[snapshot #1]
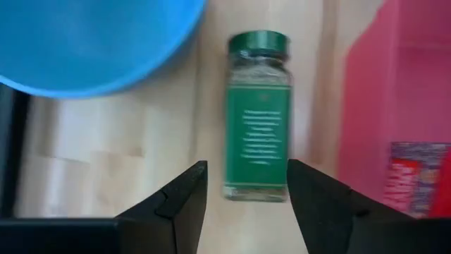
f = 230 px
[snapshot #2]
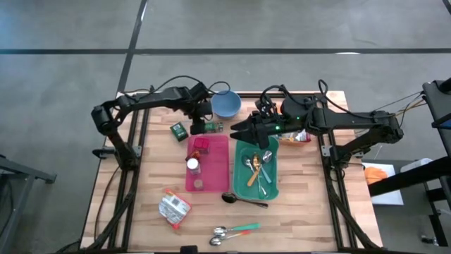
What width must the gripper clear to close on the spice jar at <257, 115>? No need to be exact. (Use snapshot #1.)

0.04 metres wide.

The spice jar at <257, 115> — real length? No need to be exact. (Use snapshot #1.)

I'd guess 0.10 metres.

